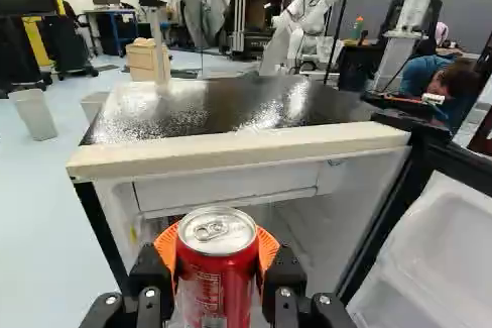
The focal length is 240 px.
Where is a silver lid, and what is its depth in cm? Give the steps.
Pixel: (214, 231)
Edge pixels: (178, 231), (255, 231)
Size in the image = 255 - 178 = 77 px
Real size ≈ 5.2 cm
Distance = focal length × real size / size in the image = 240 × 5.2 / 77 = 16.2 cm
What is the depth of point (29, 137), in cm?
222.1
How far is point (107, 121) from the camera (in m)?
0.364
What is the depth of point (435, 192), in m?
0.296
